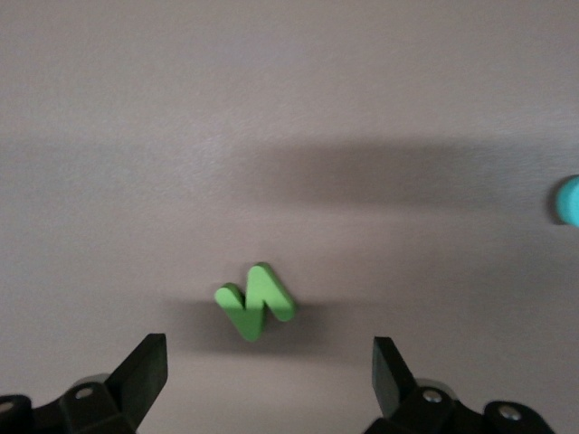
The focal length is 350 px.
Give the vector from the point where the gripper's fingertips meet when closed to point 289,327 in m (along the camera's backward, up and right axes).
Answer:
(-0.017, 0.007, 0.009)

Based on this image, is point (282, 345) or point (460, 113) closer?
point (460, 113)

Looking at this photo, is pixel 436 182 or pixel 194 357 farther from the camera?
pixel 194 357

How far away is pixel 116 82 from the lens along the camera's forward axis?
166 mm

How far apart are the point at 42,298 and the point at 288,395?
0.142 m

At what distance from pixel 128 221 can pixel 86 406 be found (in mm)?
97

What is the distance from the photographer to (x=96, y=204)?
0.579 feet

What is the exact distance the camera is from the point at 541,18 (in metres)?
0.150

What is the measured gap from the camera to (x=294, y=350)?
0.183 meters

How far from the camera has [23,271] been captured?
18.5cm

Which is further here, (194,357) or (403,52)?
(194,357)

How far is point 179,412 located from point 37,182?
5.67 inches

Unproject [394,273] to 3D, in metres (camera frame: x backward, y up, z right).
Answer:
(-0.173, -0.026, 0.051)

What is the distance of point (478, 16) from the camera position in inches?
5.95

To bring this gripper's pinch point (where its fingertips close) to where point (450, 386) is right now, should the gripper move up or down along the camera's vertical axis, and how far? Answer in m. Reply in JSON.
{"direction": "down", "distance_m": 0.024}

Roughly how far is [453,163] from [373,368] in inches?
3.90

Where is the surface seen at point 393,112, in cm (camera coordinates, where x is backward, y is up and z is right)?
(-16.0, 5.0, 4.7)

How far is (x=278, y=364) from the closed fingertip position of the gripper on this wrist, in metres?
0.025

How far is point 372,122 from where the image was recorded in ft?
0.530

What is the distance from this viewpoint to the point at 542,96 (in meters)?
0.155

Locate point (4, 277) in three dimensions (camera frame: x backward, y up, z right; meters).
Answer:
(-0.186, -0.030, -0.154)

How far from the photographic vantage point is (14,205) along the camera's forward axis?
0.179 meters

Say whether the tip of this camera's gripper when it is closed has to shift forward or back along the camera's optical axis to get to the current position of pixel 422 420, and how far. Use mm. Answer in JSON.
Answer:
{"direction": "back", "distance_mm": 71}

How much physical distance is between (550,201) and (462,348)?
8.3 centimetres

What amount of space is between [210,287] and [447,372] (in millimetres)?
129
